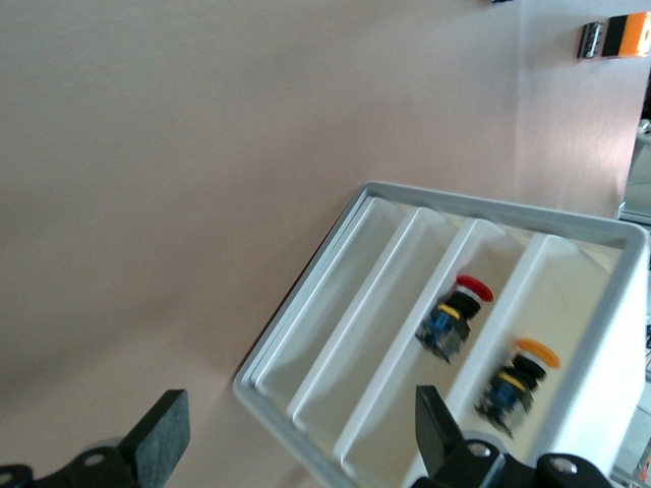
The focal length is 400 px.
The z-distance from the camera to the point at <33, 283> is 28 centimeters.
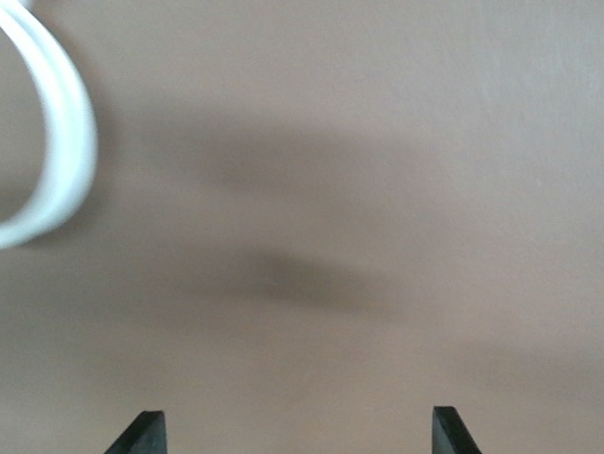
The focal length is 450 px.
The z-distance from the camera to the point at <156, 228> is 30 centimeters.
